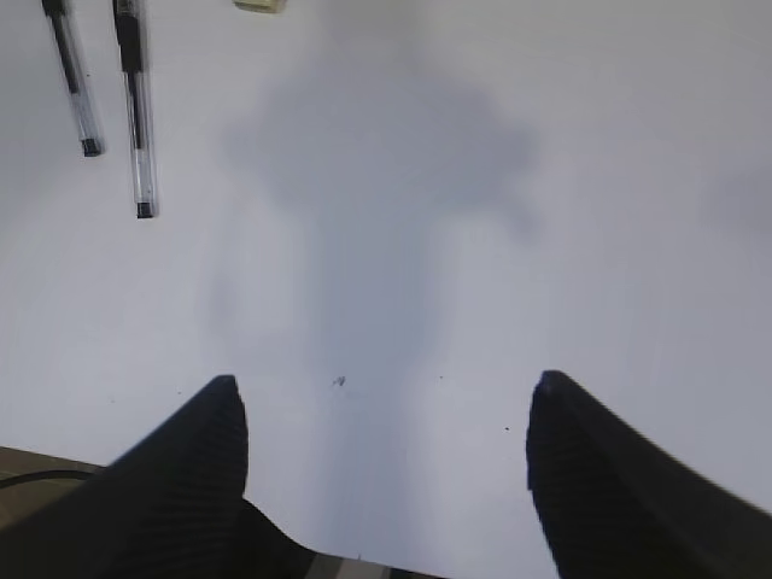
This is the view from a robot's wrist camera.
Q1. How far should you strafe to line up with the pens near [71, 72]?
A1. Left by 17.2 cm.

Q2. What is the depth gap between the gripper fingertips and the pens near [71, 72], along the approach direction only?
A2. Roughly 26.1 cm.

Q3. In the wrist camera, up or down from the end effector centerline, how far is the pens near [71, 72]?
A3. Up by 3.3 cm.

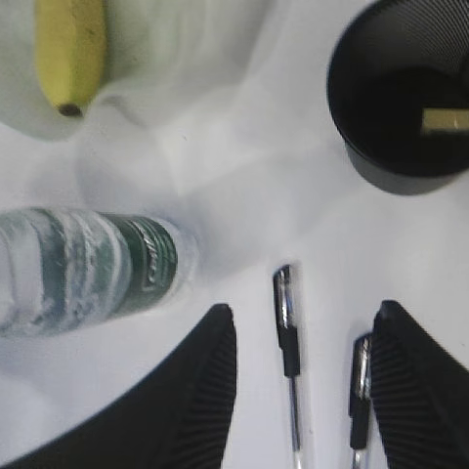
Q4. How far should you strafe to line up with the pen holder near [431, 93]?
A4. Right by 8.1 cm.

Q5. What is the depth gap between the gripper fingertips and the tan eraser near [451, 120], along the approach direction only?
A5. Roughly 16.2 cm.

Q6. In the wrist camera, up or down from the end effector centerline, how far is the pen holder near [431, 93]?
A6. Up by 2.1 cm.

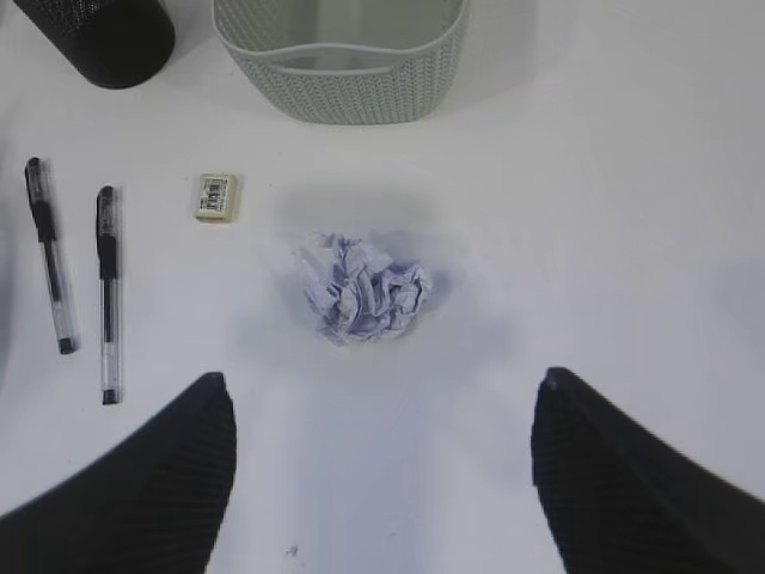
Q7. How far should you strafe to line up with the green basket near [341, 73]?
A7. Left by 1.7 cm.

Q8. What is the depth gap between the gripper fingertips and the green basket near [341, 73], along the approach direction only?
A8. Roughly 25.1 cm.

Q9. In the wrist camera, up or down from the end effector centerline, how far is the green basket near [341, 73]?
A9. Up by 3.4 cm.

